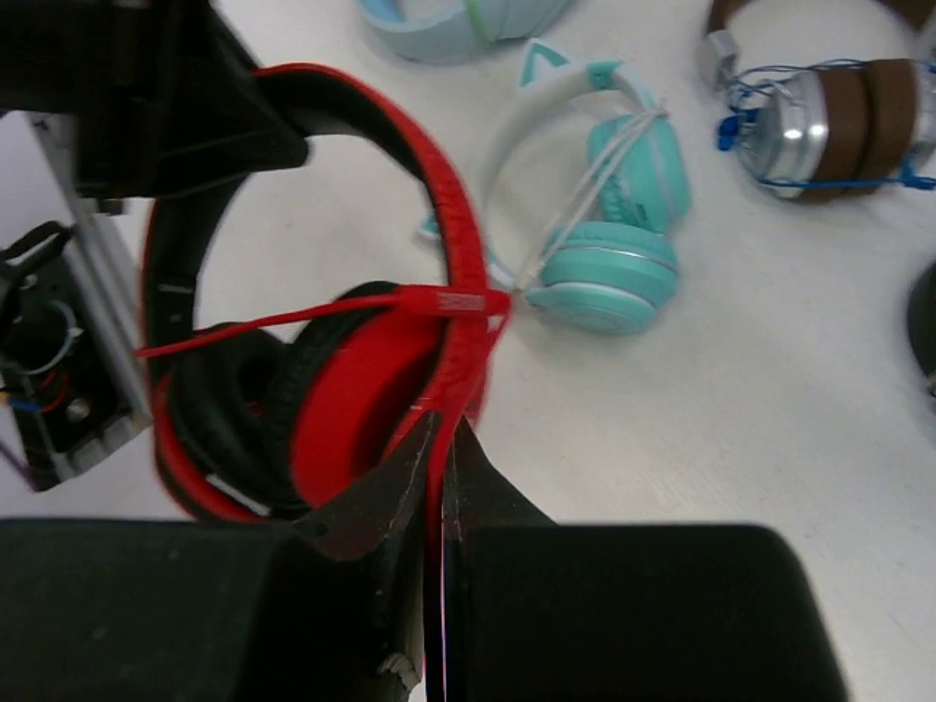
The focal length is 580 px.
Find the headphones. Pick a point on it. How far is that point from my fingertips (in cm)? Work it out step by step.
Where the fingertips would meet: at (444, 423), depth ≈ 14.9 cm
Headphones: at (470, 25), depth ≈ 44.5 cm
Ahead = object depth − fingertip depth = 44.5 − 14.9 = 29.6 cm
Right of the fingertips ≈ 0.8 cm
Down from the fingertips ≈ -27.8 cm
Distance = √(ahead² + right² + down²) = √(29.6² + 0.8² + (-27.8)²) = 40.6 cm
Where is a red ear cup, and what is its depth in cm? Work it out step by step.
Position in the image: (356, 369)
Opposite edges: (289, 476), (393, 308)
Apparent size = √((393 − 289)² + (476 − 308)²) = 198 px
Physical size ≈ 6.7 cm
Depth = focal length × physical size / apparent size = 580 × 6.7 / 198 = 19.6 cm
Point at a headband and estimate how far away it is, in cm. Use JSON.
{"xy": [720, 51], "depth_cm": 39.1}
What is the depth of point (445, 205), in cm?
18.8
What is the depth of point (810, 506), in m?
0.339
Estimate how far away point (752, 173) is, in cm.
39.1
